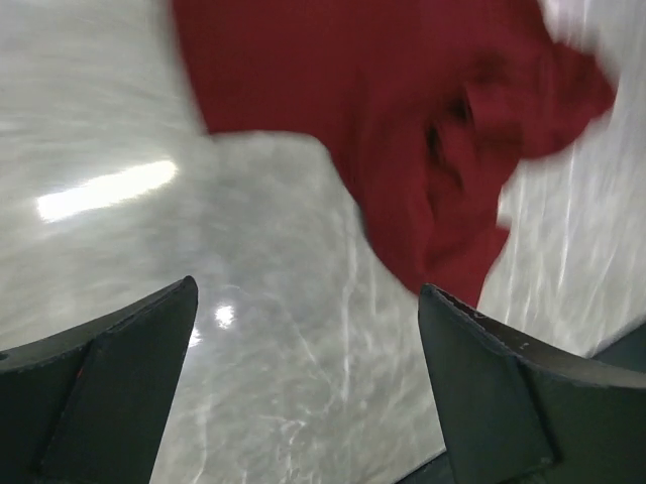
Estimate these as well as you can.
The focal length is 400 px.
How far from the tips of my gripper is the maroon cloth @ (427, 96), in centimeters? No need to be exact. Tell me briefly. Straight-line range from the fingertips to the maroon cloth @ (427, 96): 29 centimeters.
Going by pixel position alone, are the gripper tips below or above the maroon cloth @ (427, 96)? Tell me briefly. In the frame, the gripper tips are below the maroon cloth @ (427, 96).
